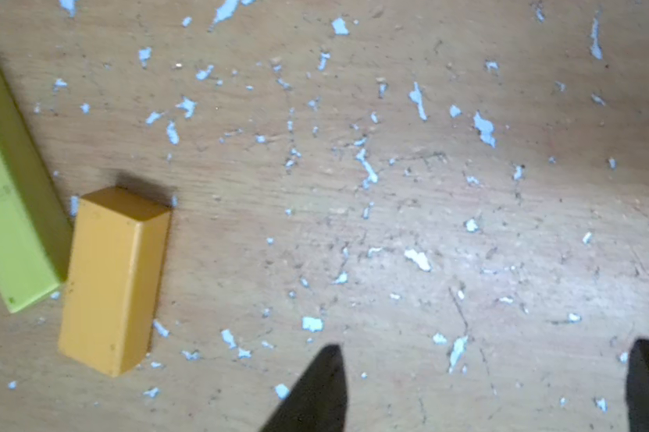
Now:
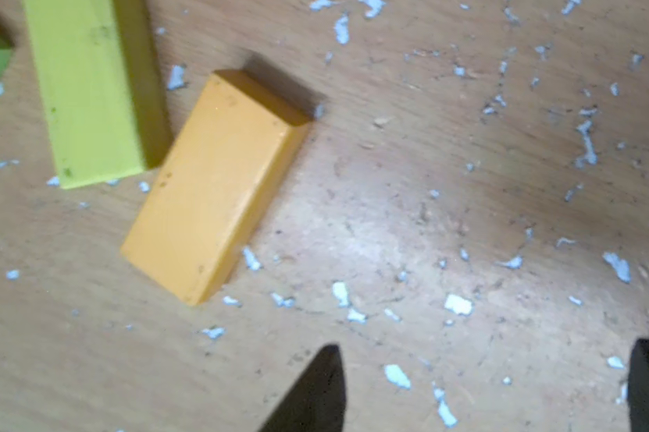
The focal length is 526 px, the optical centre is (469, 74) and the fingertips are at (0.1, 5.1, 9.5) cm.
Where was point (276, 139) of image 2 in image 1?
[134, 235]
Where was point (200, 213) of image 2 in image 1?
[101, 305]
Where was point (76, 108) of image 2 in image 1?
[3, 251]
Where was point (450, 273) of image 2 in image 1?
[299, 300]
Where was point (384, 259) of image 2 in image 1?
[250, 302]
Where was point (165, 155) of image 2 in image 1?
[67, 268]
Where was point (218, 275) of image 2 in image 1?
[132, 349]
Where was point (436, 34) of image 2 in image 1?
[236, 115]
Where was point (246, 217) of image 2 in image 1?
[135, 299]
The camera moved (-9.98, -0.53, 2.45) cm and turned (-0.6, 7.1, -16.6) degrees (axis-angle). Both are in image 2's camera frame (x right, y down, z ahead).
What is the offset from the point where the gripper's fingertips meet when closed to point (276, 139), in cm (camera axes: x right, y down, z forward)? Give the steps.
In image 1: (134, 235)
Lens distortion: small
Without the rotation = (134, 235) rotated by (0.6, -7.1, 16.6) degrees = (0, 123)
Disparity in x = 0 - 276 = -276 px
Pixels from centre = 0 - 469 = -469 px
Depth = (focal length × move right - pixels from centre × move ahead) / disparity = (526 × (-9.98) - (-469) × 2.45) / (-276) = (-5249.48 - (-1149.05)) / (-276) = -4100.43 / (-276) = 14.9 cm
Right of the camera = (x - centre x) × depth / focal length = (276 - 469) × 14.9 / 526 = -5.5 cm
Down from the camera = (y - centre y) × depth / focal length = (139 - 74) × 14.9 / 526 = 1.8 cm
From the fingertips = (right, down, depth) - fingertips = (-5.5, 1.8, 14.9) - (0.1, 5.1, 9.5) = (-5.6, -3.3, 5.4) cm
Between the fingers? no
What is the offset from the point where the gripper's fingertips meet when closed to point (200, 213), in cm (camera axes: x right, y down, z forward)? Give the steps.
In image 1: (101, 305)
Lens distortion: small
Without the rotation = (101, 305) rotated by (0.6, -7.1, 16.6) degrees = (-62, 187)
Disparity in x = -62 - 200 = -262 px
Pixels from centre = -62 - 469 = -531 px
Depth = (focal length × move right - pixels from centre × move ahead) / disparity = (526 × (-9.98) - (-531) × 2.45) / (-262) = (-5249.48 - (-1300.95)) / (-262) = -3948.53 / (-262) = 15.1 cm
Right of the camera ≈ -7.8 cm
Down from the camera ≈ 3.7 cm
From the fingertips = (right, down, depth) - fingertips = (-7.8, 3.7, 15.1) - (0.1, 5.1, 9.5) = (-7.9, -1.4, 5.6) cm
Between the fingers? no
